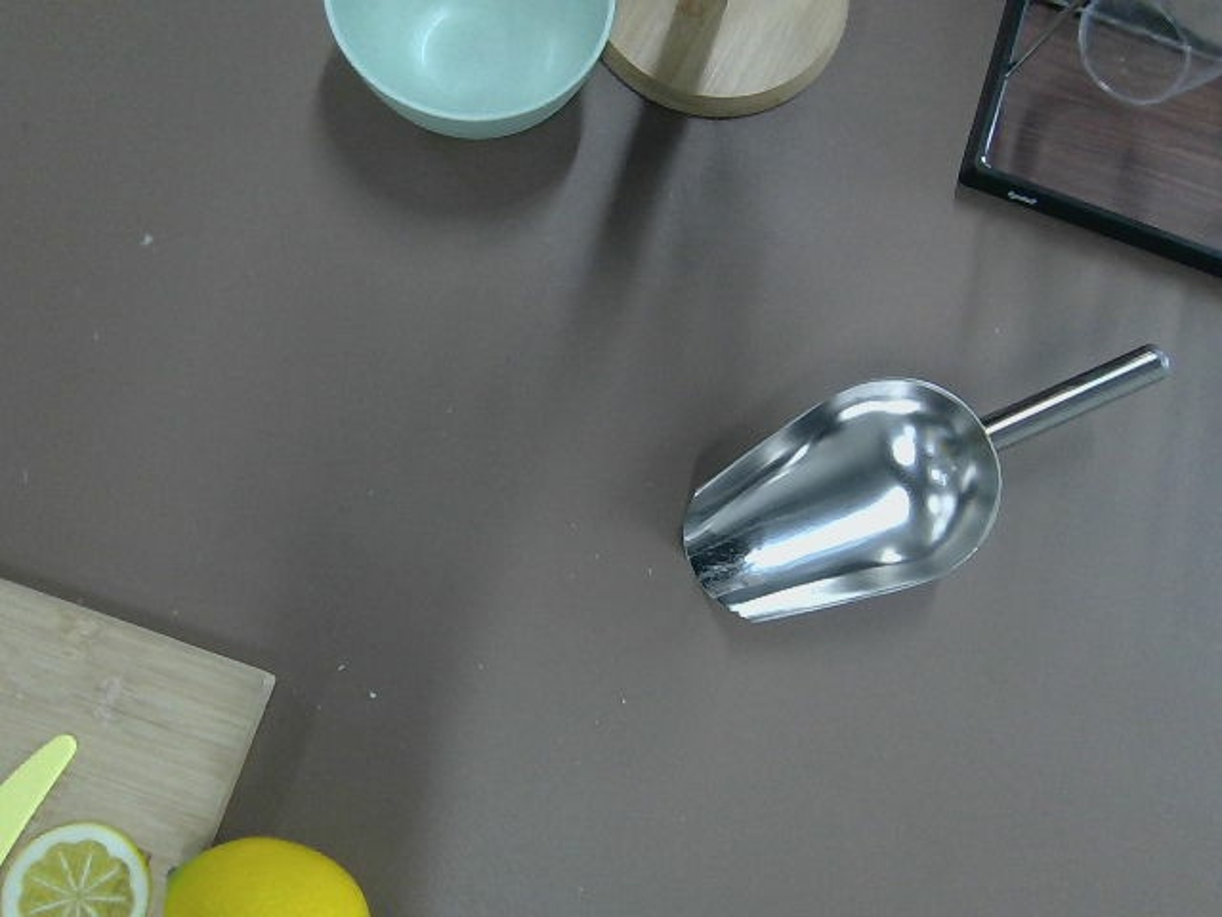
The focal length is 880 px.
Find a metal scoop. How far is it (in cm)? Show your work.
Position in the image: (867, 497)
Edges: (905, 380), (956, 564)
Size in pixels = √((956 − 905)² + (564 − 380)²) = 191 px
Real size ≈ 9.0 cm
Distance = focal length × real size ÷ size in pixels = 880 × 9.0 ÷ 191 = 41.5 cm
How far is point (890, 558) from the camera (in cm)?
42.0
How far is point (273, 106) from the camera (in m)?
0.452
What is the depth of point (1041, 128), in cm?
48.2
